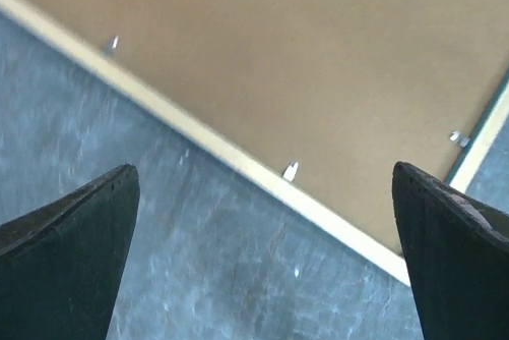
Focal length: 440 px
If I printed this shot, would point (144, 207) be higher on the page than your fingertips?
no
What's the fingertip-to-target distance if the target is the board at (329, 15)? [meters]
0.258
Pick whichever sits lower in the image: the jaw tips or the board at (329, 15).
the jaw tips
